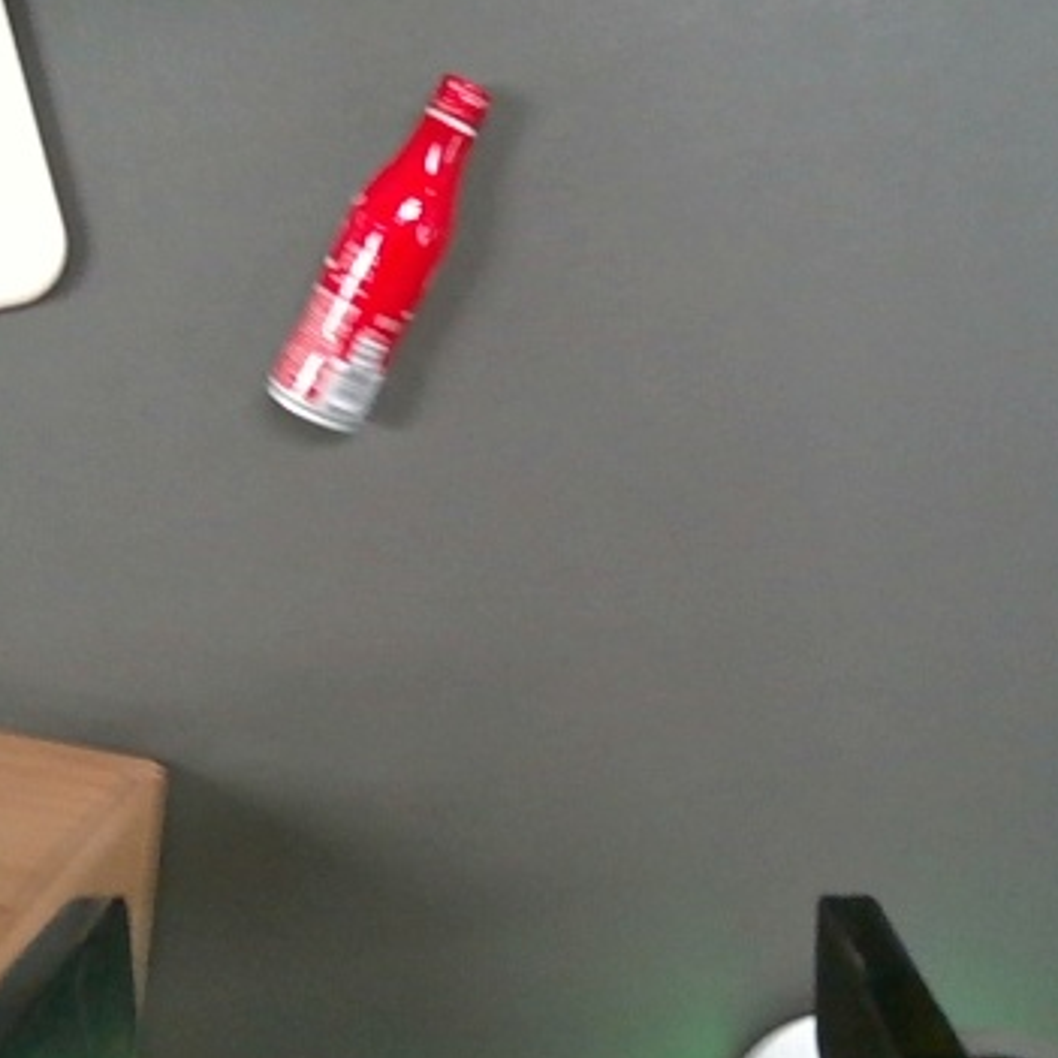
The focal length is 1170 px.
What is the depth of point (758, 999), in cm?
72.9
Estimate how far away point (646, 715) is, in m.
0.684
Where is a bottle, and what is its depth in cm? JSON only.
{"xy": [330, 369], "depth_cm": 58.5}
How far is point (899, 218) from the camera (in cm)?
62.0
